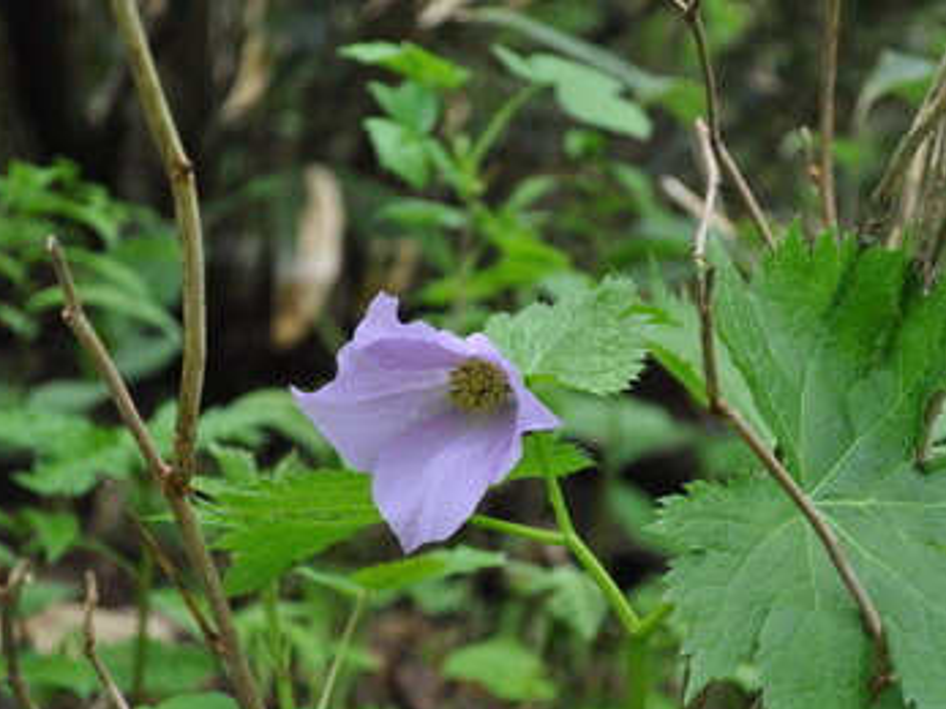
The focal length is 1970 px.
Query: I want to know how far the dried stick seen at column 767, row 451 is from the camera.
[A] 11.9 cm
[B] 54.2 cm
[C] 25.4 cm
Result: B
Query: Estimate the distance from the camera to the purple flower seen at column 423, row 421.
[A] 130.6 cm
[B] 61.6 cm
[C] 277.1 cm
Result: B
Query: Let me check the distance from the dried stick seen at column 767, row 451 to the large green leaf seen at column 579, row 339.
[A] 2.1 cm
[B] 7.3 cm
[C] 3.9 cm
Result: B
Query: So how far away from us is the large green leaf seen at column 579, row 339 in this picture?
[A] 115.2 cm
[B] 82.0 cm
[C] 58.4 cm
Result: C
Query: How far away from the viewer does the surface at column 445, row 451 sit?
[A] 18.8 cm
[B] 33.7 cm
[C] 60.3 cm
Result: C
